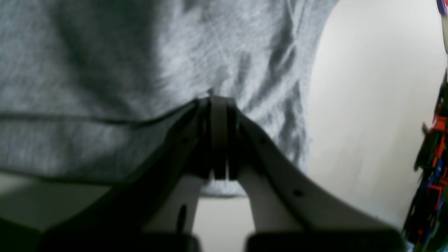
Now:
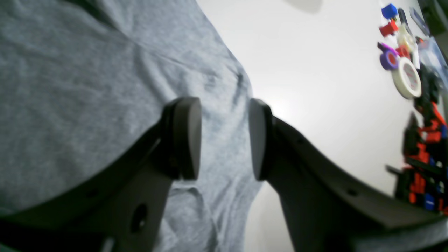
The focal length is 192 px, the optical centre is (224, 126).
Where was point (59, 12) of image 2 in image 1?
out of view
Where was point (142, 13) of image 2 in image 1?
out of view
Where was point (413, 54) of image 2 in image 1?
out of view
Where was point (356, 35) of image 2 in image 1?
out of view
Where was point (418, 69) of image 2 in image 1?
out of view
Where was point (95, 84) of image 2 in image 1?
out of view
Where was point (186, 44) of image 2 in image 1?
out of view
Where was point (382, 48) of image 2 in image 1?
out of view
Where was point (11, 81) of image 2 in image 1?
out of view
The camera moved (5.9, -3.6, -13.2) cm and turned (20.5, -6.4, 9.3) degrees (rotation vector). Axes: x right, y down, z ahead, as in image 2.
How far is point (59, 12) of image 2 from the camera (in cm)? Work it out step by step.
Same point in image 1: out of view, so can't triangulate
Estimated depth ≈ 20.3 cm
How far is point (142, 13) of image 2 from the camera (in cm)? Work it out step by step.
Same point in image 1: out of view, so can't triangulate
Estimated depth ≈ 24.3 cm
